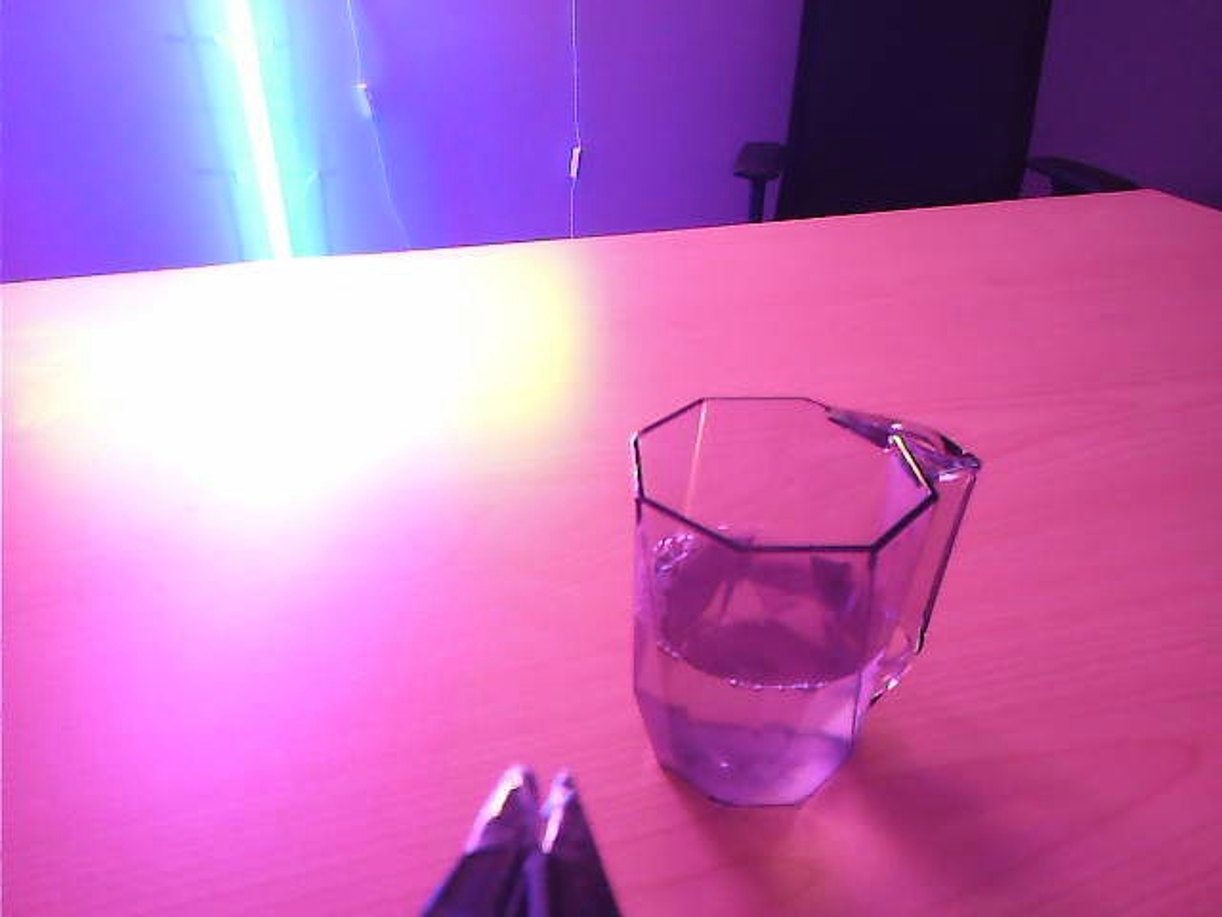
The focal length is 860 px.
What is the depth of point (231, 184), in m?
1.66
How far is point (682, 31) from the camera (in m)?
1.78
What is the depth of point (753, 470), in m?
0.27
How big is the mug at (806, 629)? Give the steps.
Physical span ≈ 11.8 cm
Edge pixels: (806, 400), (806, 799)
Apparent span = 799 - 400 = 399 px
